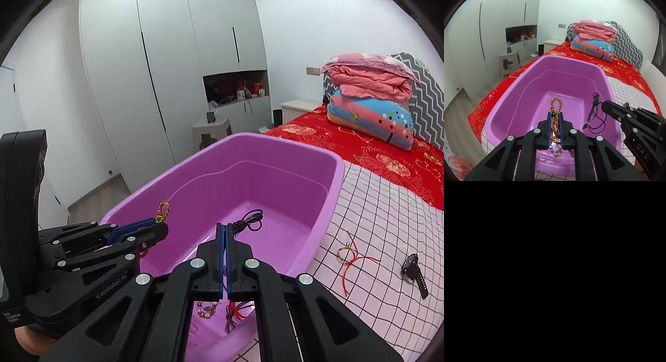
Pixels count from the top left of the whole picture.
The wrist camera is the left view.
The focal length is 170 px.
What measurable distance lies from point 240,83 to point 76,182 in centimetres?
246.0

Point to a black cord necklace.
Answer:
(250, 220)

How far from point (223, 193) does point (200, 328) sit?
0.291 meters

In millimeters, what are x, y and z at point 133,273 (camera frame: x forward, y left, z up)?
(90, 58, -54)

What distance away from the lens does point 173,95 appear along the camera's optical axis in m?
1.314

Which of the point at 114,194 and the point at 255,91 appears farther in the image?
the point at 255,91

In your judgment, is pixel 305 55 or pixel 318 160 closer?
pixel 318 160

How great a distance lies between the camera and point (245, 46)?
4.816 feet

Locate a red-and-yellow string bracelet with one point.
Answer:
(348, 256)

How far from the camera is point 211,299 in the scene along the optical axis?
67 mm

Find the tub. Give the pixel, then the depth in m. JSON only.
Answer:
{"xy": [337, 178], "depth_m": 0.199}

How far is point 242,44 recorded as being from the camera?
143.0cm

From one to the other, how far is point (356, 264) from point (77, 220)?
2172mm

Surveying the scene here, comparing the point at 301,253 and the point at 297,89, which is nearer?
the point at 301,253

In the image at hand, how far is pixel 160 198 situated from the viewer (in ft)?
0.923

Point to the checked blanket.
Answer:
(389, 222)

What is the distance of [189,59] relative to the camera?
1.219m

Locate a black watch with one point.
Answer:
(415, 270)

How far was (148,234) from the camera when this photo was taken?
0.139m

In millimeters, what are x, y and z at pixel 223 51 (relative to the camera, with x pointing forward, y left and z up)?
(1367, -4, 1449)

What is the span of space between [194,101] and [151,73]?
1.672 ft

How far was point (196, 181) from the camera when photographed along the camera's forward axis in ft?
1.082
